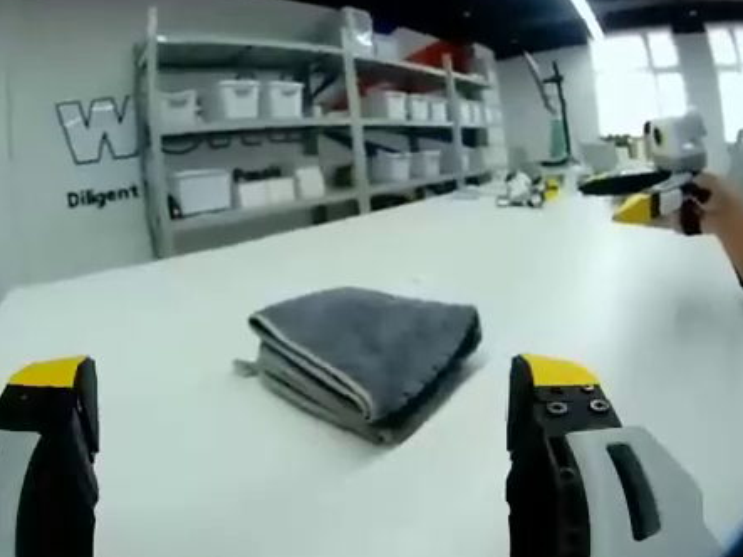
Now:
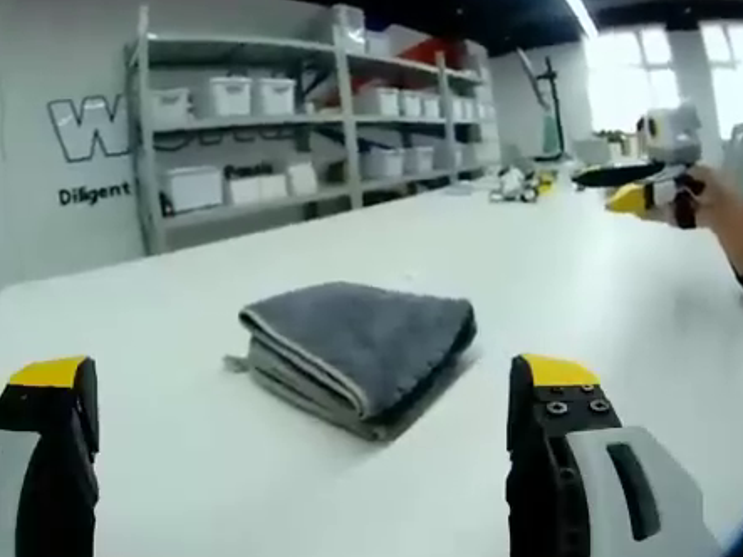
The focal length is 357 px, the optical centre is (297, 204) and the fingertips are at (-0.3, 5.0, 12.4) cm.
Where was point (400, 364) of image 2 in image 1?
[405, 369]
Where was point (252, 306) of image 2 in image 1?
[262, 311]
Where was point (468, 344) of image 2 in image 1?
[473, 350]
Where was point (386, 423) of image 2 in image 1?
[392, 427]
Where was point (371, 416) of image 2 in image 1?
[377, 420]
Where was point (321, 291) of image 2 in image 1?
[329, 295]
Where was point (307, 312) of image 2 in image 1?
[316, 317]
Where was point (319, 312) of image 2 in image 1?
[327, 317]
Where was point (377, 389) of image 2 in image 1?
[383, 393]
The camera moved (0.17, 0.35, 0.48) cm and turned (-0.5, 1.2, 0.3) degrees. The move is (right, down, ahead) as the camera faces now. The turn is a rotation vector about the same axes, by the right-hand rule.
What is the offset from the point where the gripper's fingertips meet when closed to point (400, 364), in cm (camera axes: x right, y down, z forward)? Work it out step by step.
Match in image 1: (405, 369)
Lens distortion: too large to triangulate
Depth by eye ≈ 24.3 cm
Right of the camera ≈ 7.8 cm
Down from the camera ≈ 12.2 cm
Offset = (right, down, depth) - fingertips = (7.8, 12.2, 24.3) - (-0.3, 5.0, 12.4) = (8.1, 7.2, 11.9) cm
Between the fingers? no
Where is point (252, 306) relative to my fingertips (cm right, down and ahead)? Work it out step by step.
Match in image 1: (262, 311)
Lens distortion: small
Corrected for the turn = (262, 311) rotated by (0.5, -1.2, -0.3) degrees = (255, 308)
Shift in x = 255 - 252 = 3 px, too small to triangulate
Depth by eye ≈ 35.2 cm
Right of the camera ≈ -4.6 cm
Down from the camera ≈ 10.4 cm
Offset = (right, down, depth) - fingertips = (-4.6, 10.4, 35.2) - (-0.3, 5.0, 12.4) = (-4.3, 5.4, 22.8) cm
Between the fingers? no
